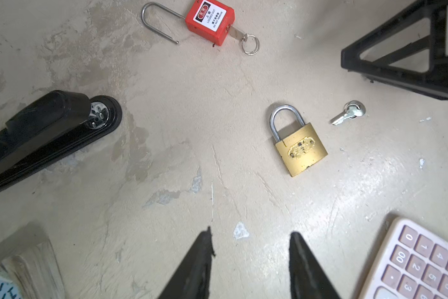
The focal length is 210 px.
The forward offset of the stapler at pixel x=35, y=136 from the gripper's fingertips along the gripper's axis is 10.7 cm.
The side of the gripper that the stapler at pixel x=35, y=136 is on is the left.
